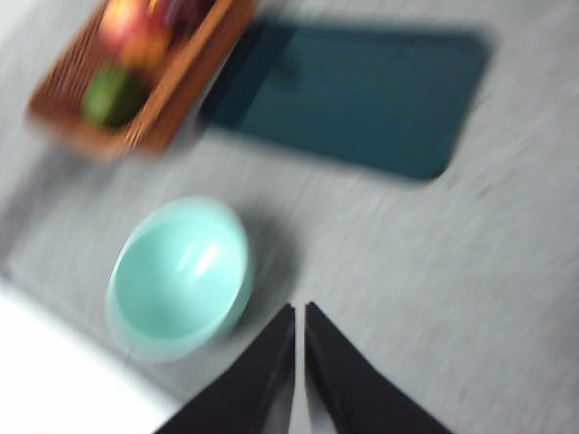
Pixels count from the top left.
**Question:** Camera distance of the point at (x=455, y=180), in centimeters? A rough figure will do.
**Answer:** approximately 35 centimeters

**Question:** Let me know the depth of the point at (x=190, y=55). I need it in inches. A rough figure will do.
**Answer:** approximately 17 inches

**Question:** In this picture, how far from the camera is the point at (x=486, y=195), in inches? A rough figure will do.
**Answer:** approximately 13 inches

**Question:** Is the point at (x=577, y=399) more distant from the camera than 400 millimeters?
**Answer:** no

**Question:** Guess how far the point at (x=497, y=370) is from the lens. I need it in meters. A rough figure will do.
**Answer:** approximately 0.29 meters

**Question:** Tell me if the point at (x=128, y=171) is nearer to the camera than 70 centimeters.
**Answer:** yes

